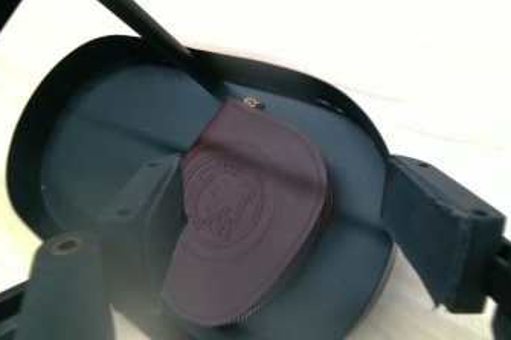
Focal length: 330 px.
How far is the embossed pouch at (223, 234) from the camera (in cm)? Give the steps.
Real size ≈ 10.6 cm
Edge pixels: (173, 306), (296, 130)
Apparent size = sqrt((296 - 173)^2 + (306 - 130)^2) = 215 px
Depth = focal length * real size / apparent size = 330 * 10.6 / 215 = 16.3 cm
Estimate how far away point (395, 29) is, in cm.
19.1
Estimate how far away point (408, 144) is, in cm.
16.8
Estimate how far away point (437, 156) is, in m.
0.16
